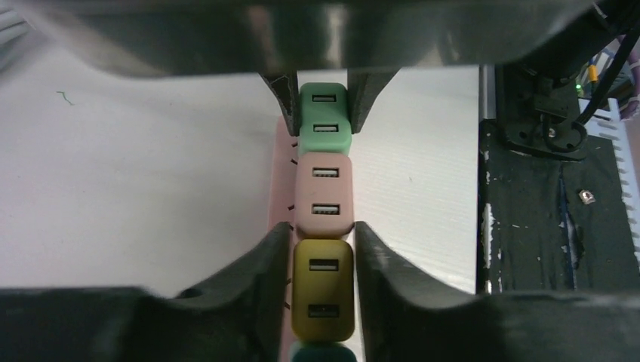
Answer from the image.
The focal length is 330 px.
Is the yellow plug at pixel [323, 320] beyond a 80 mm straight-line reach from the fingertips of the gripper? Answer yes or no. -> No
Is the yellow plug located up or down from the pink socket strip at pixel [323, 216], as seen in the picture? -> down
